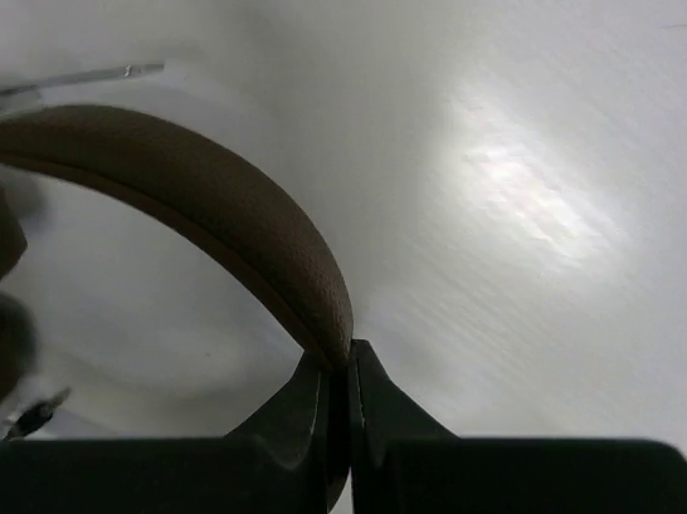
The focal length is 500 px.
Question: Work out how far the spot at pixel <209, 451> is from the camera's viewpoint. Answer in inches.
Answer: Around 1.3 in.

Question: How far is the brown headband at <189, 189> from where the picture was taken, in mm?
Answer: 97 mm or so.

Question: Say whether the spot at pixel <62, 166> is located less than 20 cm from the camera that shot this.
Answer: Yes.

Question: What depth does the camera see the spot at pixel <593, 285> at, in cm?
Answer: About 17.3 cm.

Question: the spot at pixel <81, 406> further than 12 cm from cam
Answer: Yes.

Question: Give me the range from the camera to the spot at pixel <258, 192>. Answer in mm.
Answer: Approximately 108 mm.

